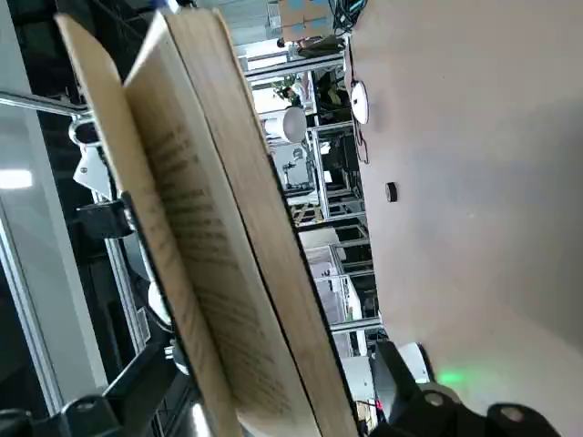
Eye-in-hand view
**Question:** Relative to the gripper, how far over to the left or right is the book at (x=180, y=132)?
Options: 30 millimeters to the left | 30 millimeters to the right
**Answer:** 30 millimeters to the left

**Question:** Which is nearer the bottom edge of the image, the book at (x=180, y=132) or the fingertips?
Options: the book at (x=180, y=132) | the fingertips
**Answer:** the fingertips

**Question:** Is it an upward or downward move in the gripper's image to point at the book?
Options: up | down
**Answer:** up

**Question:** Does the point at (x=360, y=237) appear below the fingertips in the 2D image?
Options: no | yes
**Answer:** no

